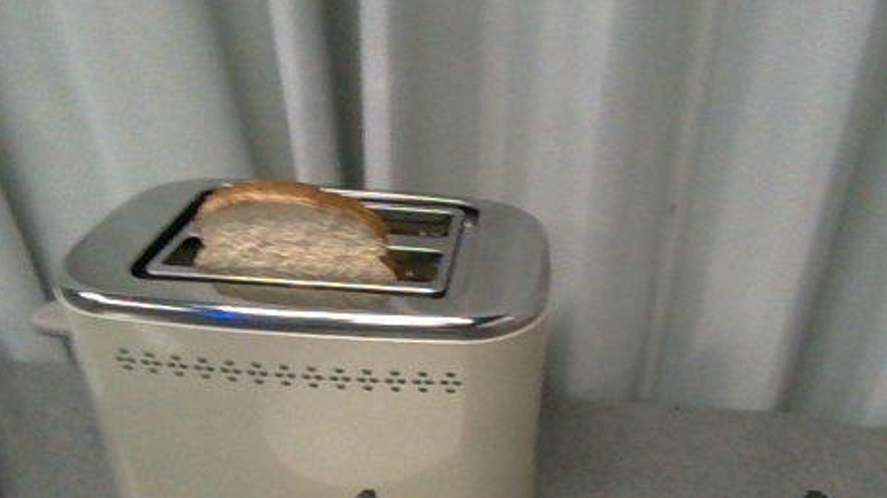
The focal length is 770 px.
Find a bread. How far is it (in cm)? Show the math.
Position in the image: (291, 235)
Edge pixels: (196, 225), (386, 235)
Size in pixels = sqrt((386 - 196)**2 + (235 - 225)**2) = 190 px
Real size ~ 9.6 cm
Depth = focal length * real size / size in pixels = 770 * 9.6 / 190 = 38.9 cm
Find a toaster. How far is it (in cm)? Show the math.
Position in the image: (310, 416)
Edge pixels: (75, 356), (541, 390)
Size in pixels = sqrt((541 - 75)**2 + (390 - 356)**2) = 467 px
Real size ~ 24.0 cm
Depth = focal length * real size / size in pixels = 770 * 24.0 / 467 = 39.6 cm
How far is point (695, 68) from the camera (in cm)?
53.9
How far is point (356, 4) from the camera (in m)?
0.507
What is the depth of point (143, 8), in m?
0.466
